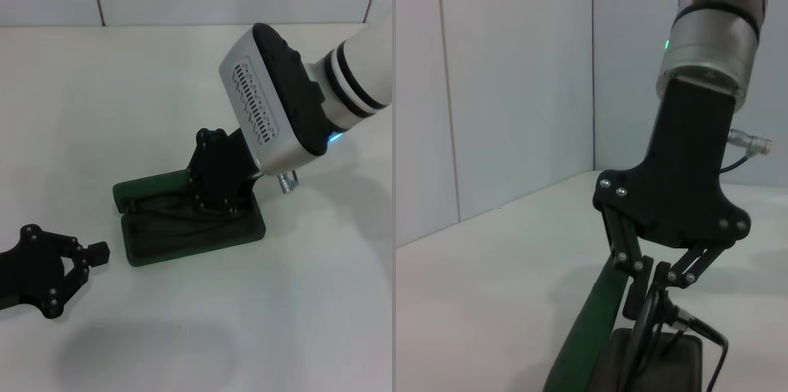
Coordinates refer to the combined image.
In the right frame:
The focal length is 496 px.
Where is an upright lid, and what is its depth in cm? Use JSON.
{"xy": [594, 326], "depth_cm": 25.4}
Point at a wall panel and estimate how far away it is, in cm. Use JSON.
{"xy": [467, 122], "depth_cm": 63.8}
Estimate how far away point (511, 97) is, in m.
0.713
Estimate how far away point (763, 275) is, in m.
0.498
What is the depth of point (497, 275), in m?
0.499
